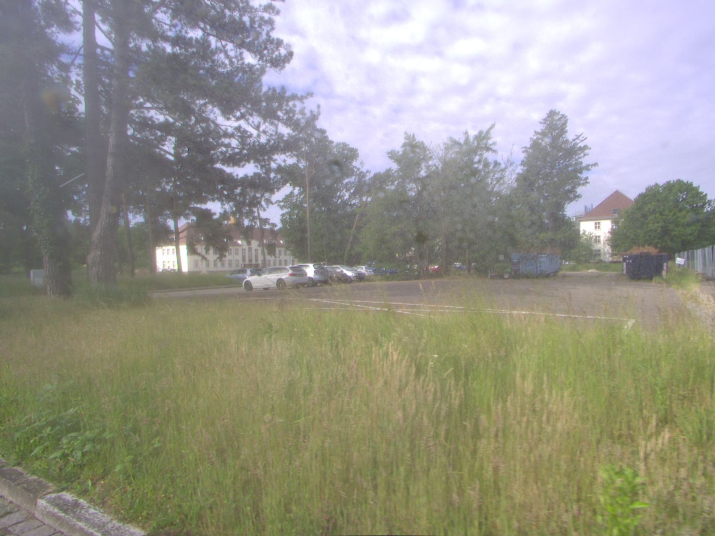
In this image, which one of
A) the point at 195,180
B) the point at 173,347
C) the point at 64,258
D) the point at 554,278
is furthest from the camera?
the point at 554,278

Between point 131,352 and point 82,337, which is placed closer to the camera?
point 131,352

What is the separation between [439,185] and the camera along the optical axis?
30932 millimetres

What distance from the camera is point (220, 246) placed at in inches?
1766

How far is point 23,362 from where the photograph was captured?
5.05 m

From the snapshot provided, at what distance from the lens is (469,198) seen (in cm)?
3080

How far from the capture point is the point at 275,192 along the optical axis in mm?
20260

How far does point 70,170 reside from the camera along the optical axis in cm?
3935

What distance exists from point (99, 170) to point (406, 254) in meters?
23.0

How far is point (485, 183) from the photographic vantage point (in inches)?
1135

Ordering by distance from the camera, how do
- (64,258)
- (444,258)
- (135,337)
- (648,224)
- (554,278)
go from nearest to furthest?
(135,337)
(64,258)
(554,278)
(444,258)
(648,224)

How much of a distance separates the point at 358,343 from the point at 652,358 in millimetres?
3216

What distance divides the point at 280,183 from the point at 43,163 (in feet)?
27.9

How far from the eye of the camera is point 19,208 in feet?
128

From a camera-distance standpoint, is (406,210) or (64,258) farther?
(406,210)

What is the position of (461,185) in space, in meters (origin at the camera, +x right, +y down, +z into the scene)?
(8.12, -6.17, 33.71)

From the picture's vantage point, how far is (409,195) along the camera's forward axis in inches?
1221

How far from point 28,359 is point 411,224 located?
26336mm

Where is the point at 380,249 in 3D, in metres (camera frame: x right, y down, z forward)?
(1.87, -1.44, 35.07)

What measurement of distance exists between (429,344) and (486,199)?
25.1m

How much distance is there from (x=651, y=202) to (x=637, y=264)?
47.7 meters

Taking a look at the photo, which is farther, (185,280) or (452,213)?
(185,280)

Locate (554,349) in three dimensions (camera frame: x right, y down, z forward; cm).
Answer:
(191, 76, 412)
